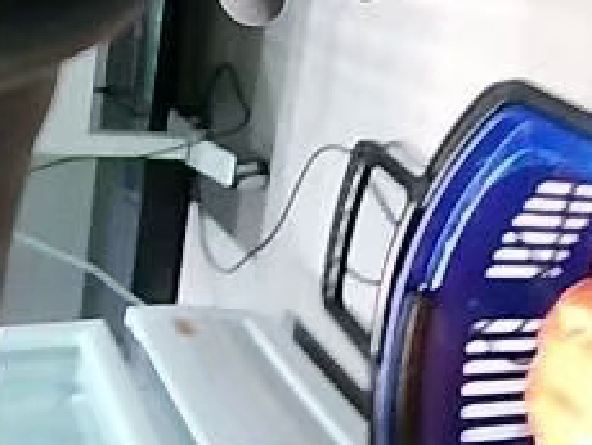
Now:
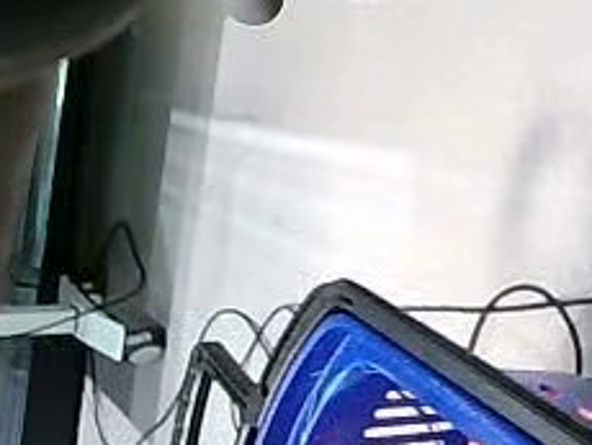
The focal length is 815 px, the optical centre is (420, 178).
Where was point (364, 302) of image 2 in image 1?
[537, 97]
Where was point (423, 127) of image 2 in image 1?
out of view
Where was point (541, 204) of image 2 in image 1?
out of view
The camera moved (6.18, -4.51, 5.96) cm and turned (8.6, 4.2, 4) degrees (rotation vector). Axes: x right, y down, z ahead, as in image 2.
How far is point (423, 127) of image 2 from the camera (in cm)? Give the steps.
Match in image 1: out of view, so can't triangulate
Depth by eye ≈ 103.6 cm
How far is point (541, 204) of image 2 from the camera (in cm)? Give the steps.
Match in image 1: out of view, so can't triangulate
Depth by eye ≈ 86.1 cm
